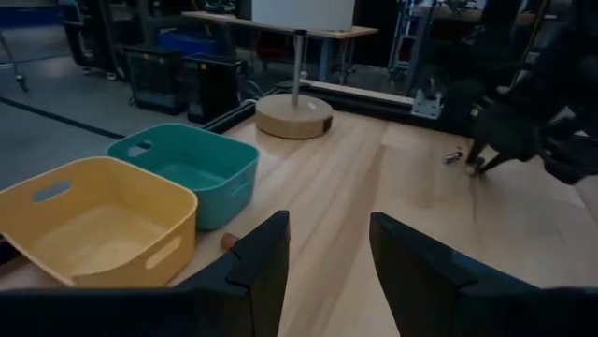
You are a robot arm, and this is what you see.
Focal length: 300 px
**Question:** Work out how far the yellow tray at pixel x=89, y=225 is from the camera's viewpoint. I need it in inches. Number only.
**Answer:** 12.0

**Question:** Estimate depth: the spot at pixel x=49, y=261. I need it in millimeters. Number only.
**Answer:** 265

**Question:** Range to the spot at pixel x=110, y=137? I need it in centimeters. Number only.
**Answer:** 229.4

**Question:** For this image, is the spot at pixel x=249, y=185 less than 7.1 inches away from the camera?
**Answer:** no

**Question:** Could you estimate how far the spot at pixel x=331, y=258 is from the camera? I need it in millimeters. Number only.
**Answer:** 293

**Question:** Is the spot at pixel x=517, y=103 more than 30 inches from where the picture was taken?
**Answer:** no

